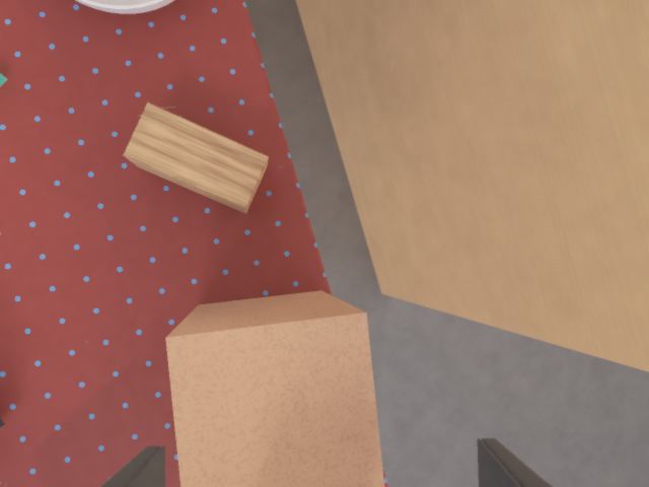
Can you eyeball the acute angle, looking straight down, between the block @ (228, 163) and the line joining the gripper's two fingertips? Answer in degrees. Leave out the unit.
24
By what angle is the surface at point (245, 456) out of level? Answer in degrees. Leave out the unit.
0
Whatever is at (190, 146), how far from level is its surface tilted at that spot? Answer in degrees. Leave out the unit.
0
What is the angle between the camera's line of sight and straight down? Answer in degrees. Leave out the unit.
8
